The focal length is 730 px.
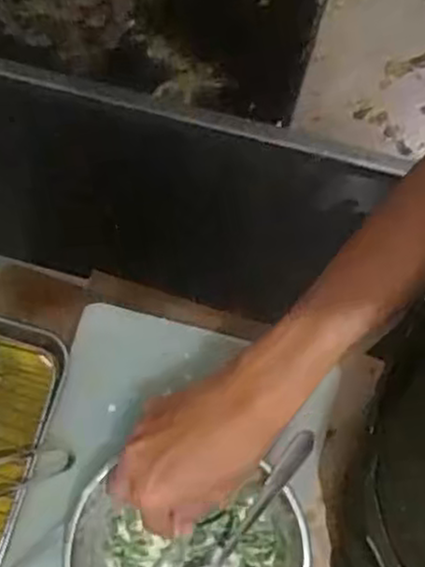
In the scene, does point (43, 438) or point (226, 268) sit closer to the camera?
point (43, 438)

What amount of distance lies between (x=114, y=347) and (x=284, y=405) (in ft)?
0.717

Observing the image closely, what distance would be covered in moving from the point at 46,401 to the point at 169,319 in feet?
0.415

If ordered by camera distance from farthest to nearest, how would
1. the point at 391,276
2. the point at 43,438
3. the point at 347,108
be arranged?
the point at 347,108 → the point at 43,438 → the point at 391,276

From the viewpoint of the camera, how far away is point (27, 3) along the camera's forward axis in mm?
907

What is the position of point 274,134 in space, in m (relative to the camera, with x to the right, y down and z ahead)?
(0.056, -0.133, 0.694)

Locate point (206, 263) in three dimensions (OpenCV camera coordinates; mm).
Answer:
(-7, -21, 875)

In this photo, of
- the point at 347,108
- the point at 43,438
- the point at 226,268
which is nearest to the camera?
the point at 43,438

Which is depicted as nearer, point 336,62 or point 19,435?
point 19,435

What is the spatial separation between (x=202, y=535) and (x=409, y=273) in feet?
0.877

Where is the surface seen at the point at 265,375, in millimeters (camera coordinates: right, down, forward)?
(32, 57, 442)

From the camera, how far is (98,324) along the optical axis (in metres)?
0.622

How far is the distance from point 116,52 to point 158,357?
40.8cm

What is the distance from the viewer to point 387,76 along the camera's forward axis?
31.79 inches

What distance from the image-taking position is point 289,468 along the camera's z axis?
51.3cm

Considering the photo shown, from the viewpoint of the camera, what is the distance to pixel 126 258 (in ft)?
2.901

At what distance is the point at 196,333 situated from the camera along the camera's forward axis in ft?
2.084

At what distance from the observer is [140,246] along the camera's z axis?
0.869 meters

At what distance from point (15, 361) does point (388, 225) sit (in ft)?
1.136

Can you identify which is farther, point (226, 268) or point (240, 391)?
point (226, 268)

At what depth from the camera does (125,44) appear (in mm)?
877

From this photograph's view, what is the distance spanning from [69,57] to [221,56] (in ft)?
0.568

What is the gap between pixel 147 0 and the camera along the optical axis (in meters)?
0.888
